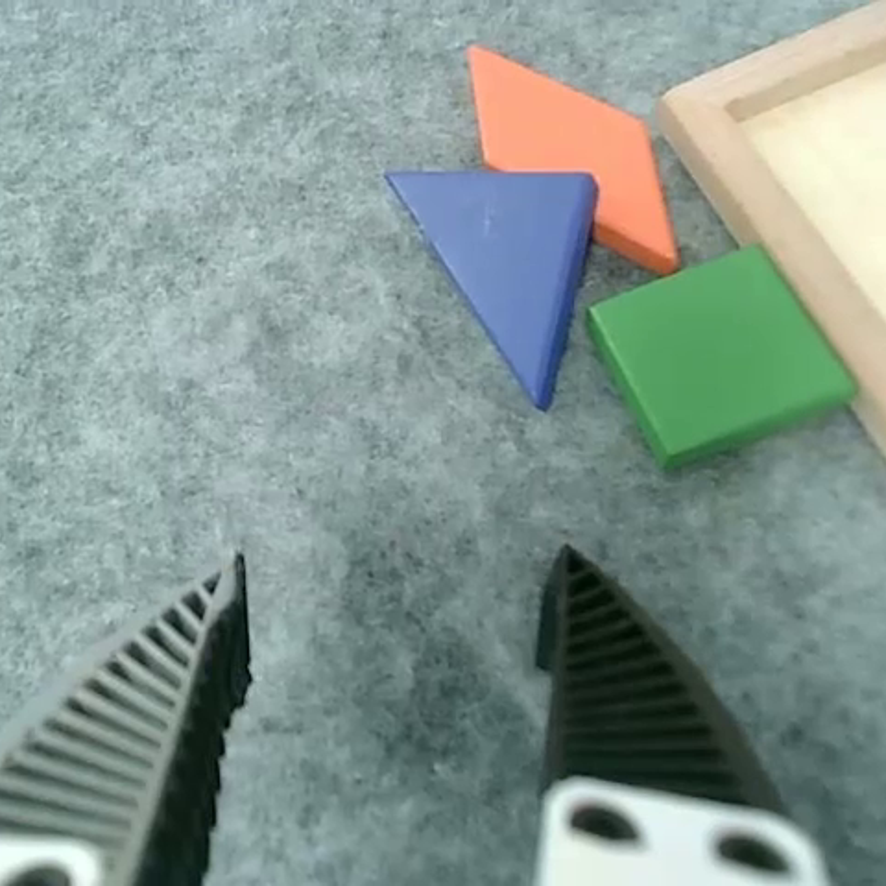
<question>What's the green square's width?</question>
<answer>Roughly 3.7 cm</answer>
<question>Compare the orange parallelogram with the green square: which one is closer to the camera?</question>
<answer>The green square</answer>
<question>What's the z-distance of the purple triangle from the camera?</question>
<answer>Roughly 17.3 cm</answer>
